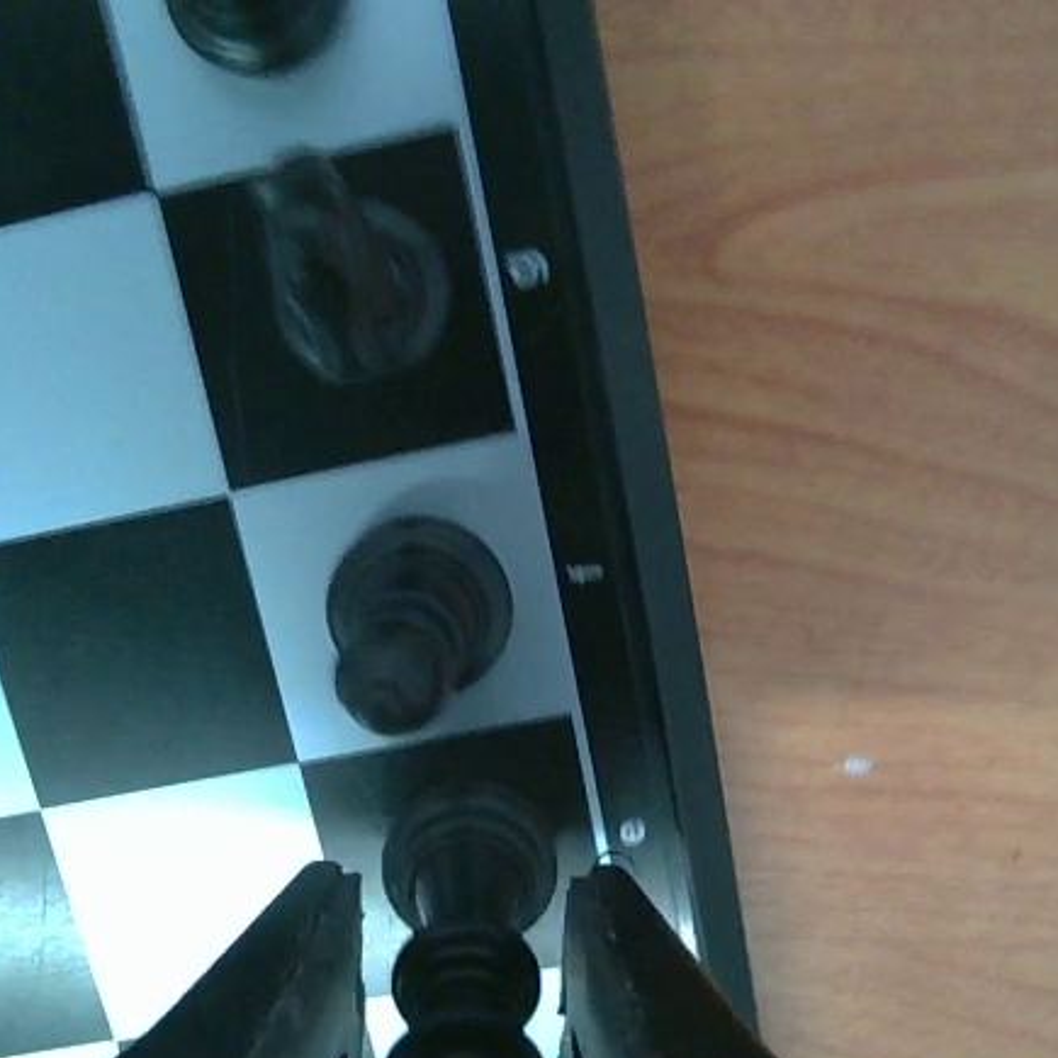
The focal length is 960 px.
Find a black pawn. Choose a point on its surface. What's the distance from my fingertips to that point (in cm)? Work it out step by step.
Where the fingertips would meet: at (471, 920), depth ≈ 9.5 cm
Black pawn: at (283, 42), depth ≈ 8.8 cm
Ahead = object depth - fingertip depth = 8.8 - 9.5 = -0.7 cm
Right of the fingertips ≈ -1.8 cm
Down from the fingertips ≈ -8.4 cm
Total distance = sqrt(ahead^2 + right^2 + down^2) = sqrt((-0.7)^2 + (-1.8)^2 + (-8.4)^2) = 8.6 cm
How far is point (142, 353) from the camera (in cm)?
10.0
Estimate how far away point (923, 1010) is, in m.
0.132
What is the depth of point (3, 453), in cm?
10.3
